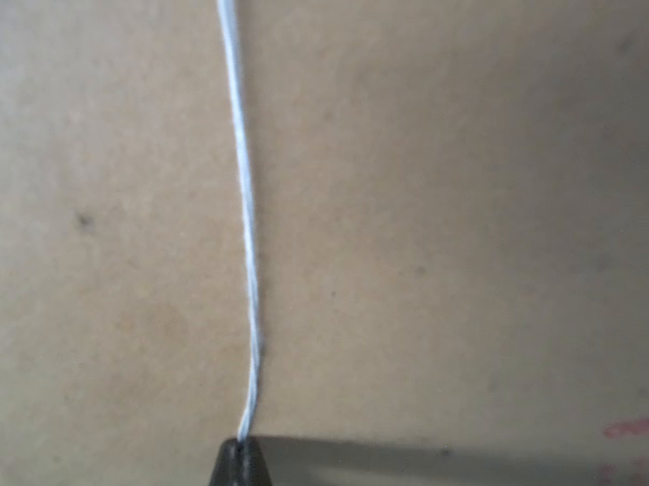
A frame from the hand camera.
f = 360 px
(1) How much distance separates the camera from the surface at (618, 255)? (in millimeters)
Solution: 77 mm from the camera.
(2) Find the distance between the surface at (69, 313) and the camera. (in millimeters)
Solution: Depth: 68 mm.
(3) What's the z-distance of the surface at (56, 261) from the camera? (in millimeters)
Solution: Depth: 63 mm.
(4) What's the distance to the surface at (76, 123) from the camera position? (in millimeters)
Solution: Maybe 54 mm.
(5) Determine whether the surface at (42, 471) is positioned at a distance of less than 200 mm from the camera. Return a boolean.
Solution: True
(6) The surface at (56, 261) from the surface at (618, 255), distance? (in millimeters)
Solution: approx 104 mm
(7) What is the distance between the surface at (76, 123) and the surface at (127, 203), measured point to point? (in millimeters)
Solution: 15 mm
